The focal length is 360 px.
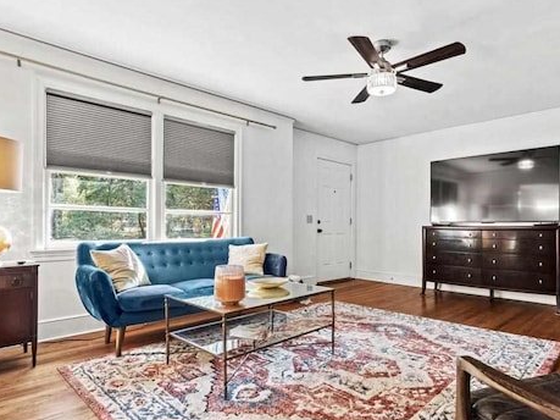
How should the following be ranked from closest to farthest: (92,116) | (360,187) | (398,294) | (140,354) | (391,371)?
1. (391,371)
2. (140,354)
3. (92,116)
4. (398,294)
5. (360,187)

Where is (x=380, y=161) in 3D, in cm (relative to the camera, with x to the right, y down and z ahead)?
(182, -86, 641)

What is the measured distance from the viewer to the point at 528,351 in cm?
269

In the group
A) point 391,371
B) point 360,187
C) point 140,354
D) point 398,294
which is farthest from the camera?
point 360,187

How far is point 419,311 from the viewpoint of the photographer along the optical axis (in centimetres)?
403

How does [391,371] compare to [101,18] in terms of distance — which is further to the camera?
[101,18]

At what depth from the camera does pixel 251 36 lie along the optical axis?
3.02m

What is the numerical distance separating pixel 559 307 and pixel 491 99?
2588mm

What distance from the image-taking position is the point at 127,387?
2.25m

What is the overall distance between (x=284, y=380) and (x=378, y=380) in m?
0.61

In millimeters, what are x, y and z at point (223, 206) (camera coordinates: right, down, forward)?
(-699, -30, 4677)

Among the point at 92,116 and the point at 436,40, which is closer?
the point at 436,40

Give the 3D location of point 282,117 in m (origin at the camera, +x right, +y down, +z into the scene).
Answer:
(0.05, -1.31, 5.22)

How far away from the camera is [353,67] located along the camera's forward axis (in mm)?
3508

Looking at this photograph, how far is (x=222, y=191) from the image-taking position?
4682 millimetres

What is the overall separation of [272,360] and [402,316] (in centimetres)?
180

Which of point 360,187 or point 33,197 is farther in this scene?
point 360,187

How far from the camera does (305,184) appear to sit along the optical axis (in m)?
5.89

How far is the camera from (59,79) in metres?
3.45

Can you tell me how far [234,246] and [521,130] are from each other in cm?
414

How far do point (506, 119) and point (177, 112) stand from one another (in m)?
4.39

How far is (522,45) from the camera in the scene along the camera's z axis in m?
2.97

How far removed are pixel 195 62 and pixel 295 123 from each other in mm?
2247
